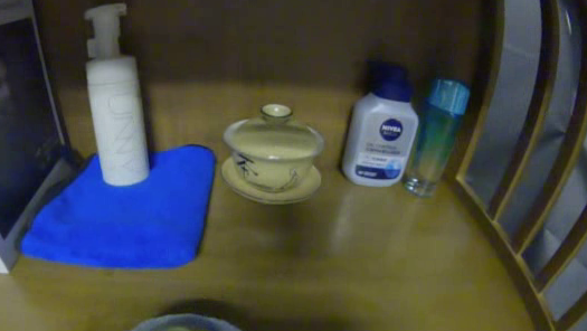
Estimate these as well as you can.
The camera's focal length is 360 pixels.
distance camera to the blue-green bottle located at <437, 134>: 326 millimeters
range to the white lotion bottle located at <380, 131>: 323 millimeters
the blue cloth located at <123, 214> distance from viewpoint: 246 millimeters
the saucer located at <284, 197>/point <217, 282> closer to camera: point <217, 282>
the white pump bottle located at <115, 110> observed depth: 271 millimeters
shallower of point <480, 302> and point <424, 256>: point <480, 302>
